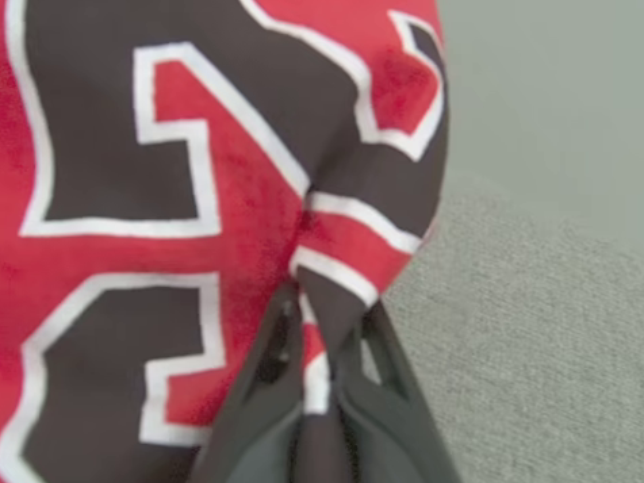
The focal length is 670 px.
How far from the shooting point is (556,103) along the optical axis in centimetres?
55.5

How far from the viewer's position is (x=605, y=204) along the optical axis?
0.612 m

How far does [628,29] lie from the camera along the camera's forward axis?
501 mm

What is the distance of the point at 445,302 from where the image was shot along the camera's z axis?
21.7cm

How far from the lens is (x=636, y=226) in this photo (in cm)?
61.7

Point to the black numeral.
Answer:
(108, 114)

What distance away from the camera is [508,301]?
229 millimetres

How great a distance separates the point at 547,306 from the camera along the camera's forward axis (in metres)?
0.236

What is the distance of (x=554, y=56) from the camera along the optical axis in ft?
1.733
